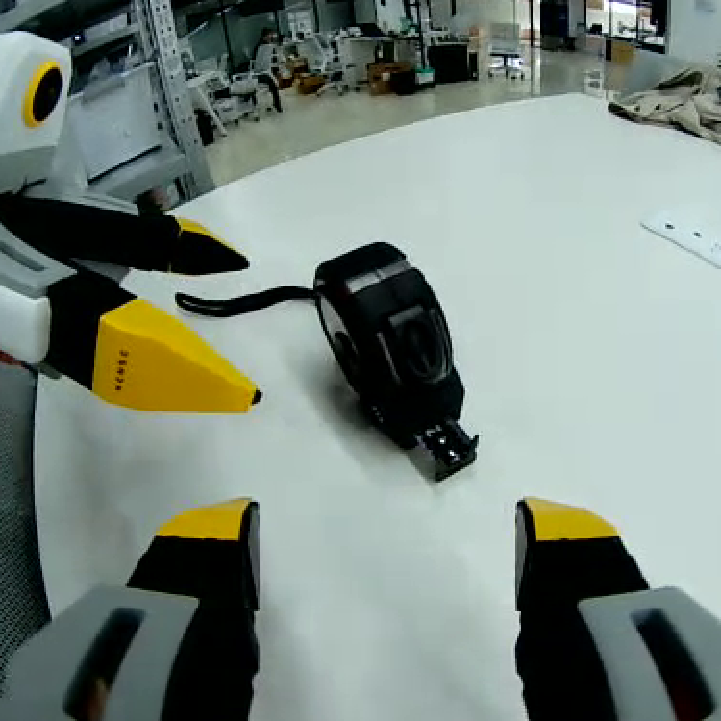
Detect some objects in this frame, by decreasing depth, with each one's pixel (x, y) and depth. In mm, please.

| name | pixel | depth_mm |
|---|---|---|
| white office chair | [504, 54] | 4584 |
| white office chair | [322, 52] | 4276 |
| cardboard box | [379, 75] | 4004 |
| white plastic storage bin | [114, 120] | 825 |
| black tape measure | [385, 327] | 175 |

